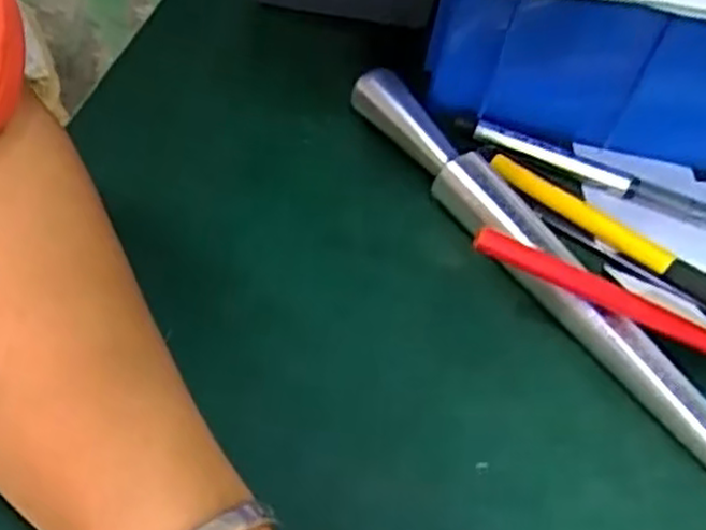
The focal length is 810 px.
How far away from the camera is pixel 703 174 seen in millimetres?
377

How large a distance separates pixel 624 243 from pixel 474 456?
0.119 metres

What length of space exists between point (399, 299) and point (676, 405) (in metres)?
0.100

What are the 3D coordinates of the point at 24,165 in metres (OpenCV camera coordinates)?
(-0.104, -0.032, 0.247)

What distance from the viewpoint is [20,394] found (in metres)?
0.206

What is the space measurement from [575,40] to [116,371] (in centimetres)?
21.7

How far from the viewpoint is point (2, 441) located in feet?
0.700

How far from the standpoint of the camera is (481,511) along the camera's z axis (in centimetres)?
26.7

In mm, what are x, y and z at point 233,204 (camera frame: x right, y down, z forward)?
(-52, -25, 345)

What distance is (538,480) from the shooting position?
0.910 feet

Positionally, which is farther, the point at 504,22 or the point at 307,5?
the point at 307,5

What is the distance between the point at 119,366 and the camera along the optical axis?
0.723 ft

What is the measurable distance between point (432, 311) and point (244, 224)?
0.086 metres

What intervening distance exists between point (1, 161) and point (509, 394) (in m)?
0.189

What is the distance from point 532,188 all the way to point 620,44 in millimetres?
63

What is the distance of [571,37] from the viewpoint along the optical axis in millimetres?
331

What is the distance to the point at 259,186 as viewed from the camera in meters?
0.354

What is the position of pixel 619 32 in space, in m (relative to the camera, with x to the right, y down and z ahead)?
(0.095, -0.084, 0.324)

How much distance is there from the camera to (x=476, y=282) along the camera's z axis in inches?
12.93
